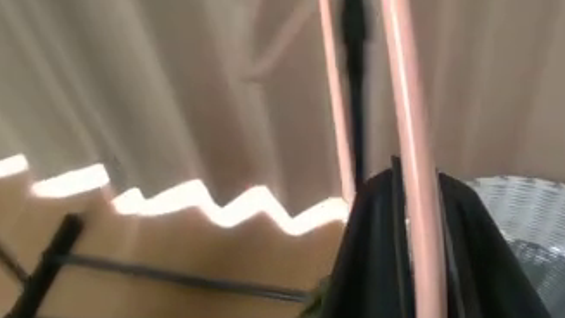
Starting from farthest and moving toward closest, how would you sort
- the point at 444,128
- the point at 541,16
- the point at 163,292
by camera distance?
the point at 163,292
the point at 444,128
the point at 541,16

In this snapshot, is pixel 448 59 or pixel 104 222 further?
pixel 104 222

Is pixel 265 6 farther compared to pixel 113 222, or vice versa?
pixel 113 222

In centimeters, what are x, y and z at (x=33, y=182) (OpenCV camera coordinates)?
(-62.2, 6.6, 155.3)

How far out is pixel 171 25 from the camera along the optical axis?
100.9 cm

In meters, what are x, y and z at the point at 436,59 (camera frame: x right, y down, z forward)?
(0.249, -0.159, 0.898)

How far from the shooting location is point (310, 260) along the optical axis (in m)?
1.32

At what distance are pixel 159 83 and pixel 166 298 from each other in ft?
1.65

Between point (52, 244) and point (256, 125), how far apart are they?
0.64m

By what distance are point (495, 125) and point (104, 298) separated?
941 millimetres

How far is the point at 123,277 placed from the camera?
1.36m

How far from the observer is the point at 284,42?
3.168 feet

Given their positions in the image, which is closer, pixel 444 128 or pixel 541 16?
pixel 541 16

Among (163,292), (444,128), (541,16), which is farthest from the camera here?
(163,292)

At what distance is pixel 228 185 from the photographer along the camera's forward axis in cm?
134.7

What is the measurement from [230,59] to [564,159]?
2.062 feet

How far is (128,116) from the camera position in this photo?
4.049ft

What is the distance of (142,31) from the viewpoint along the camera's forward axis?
1.01 metres

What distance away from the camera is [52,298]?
1.36 metres

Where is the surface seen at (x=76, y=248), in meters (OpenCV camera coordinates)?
(-0.488, 0.220, 1.444)

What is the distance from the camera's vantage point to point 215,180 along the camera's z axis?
4.373ft

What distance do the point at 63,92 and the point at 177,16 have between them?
0.33 m

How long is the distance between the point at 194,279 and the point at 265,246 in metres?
0.18
